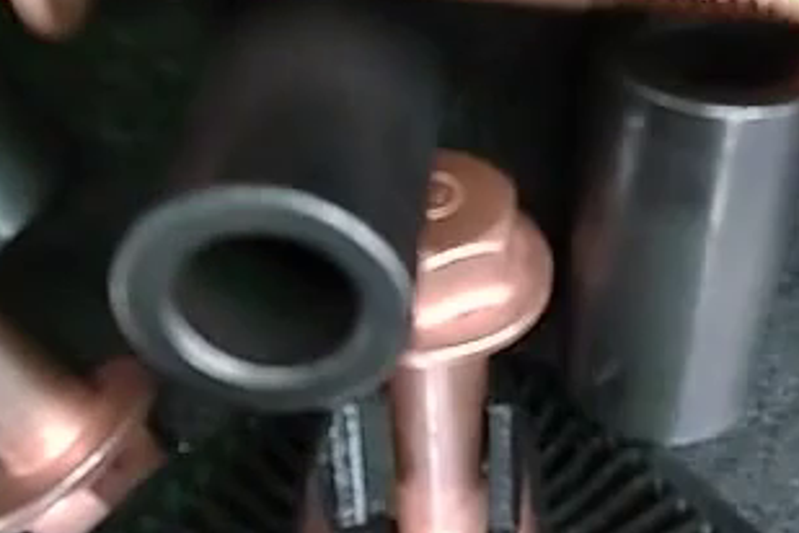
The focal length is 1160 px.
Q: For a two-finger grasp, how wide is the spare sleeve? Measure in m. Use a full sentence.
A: From the image, the width of the spare sleeve is estimated at 0.018 metres.
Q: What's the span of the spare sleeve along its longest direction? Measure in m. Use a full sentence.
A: Physically, the spare sleeve is about 0.038 metres in length.
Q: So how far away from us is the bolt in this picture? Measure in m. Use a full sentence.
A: In this image, the depth of the bolt is roughly 0.100 metres.
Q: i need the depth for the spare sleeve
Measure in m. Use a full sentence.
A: Measured from the camera, the spare sleeve is 0.099 metres away.
